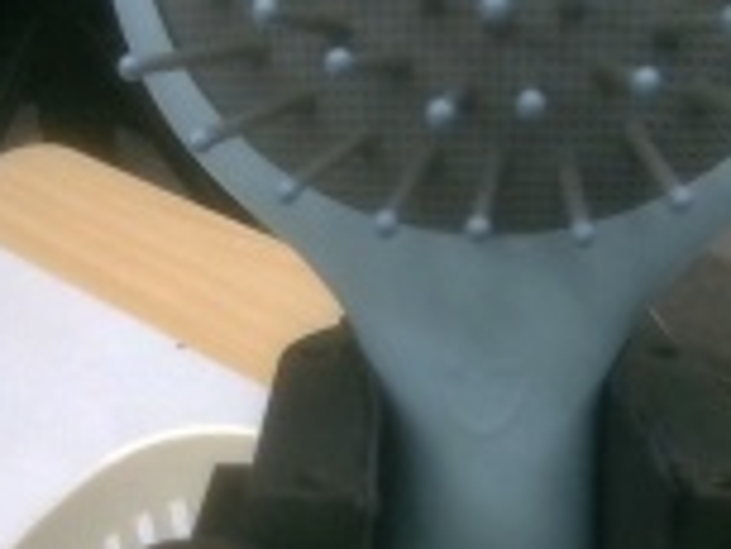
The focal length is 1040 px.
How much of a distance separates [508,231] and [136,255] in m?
0.404

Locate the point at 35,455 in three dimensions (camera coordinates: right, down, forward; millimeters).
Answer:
(-113, 62, 354)

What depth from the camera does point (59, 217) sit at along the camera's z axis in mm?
501

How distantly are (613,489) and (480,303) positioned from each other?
0.020 meters

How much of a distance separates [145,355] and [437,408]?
0.320 metres

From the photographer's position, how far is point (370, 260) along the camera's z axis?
8.8cm

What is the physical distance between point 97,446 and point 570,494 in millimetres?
293

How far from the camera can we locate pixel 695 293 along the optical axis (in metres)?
1.520

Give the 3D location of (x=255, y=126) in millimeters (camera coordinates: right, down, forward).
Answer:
(-9, -12, 87)

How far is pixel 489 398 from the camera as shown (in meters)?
0.088

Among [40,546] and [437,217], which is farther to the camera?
[40,546]

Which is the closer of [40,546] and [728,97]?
[728,97]

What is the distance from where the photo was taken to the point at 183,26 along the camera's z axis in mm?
88

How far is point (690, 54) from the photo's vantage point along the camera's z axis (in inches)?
3.25

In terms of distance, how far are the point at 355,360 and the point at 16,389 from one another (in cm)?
31.1

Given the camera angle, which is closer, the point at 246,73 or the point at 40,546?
the point at 246,73

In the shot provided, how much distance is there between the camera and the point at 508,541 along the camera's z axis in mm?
88

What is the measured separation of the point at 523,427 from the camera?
88 millimetres

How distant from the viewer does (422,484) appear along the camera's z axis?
9.0cm

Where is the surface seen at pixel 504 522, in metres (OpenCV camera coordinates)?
(0.012, 0.021, 0.088)

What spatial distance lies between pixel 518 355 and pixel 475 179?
15 mm
